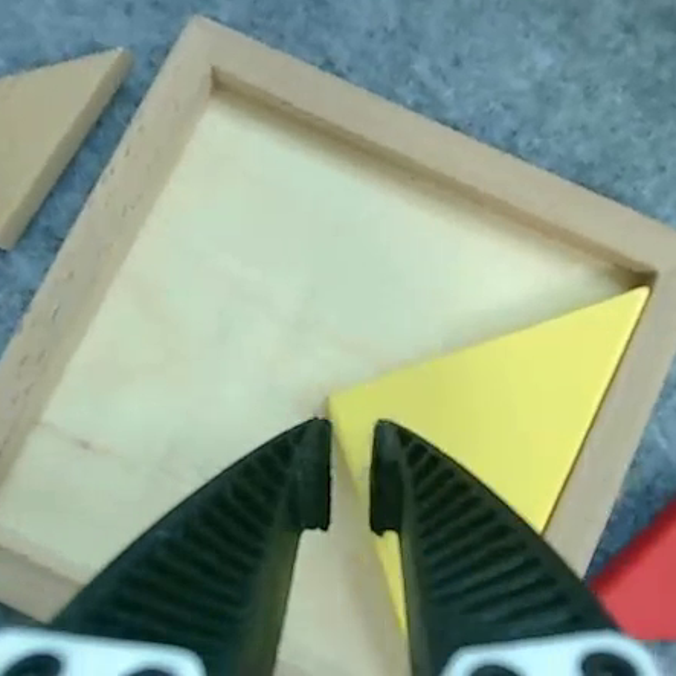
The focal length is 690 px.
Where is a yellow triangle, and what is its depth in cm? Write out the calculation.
Pixel: (515, 386)
Opposite edges: (485, 343), (546, 522)
Apparent span = sqrt((546 - 485)**2 + (522 - 343)**2) = 189 px
Actual span ~ 3.6 cm
Depth = focal length * actual span / apparent span = 690 * 3.6 / 189 = 13.1 cm
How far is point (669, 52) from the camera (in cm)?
15.6
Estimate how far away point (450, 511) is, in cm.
9.8
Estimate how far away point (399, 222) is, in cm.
14.7
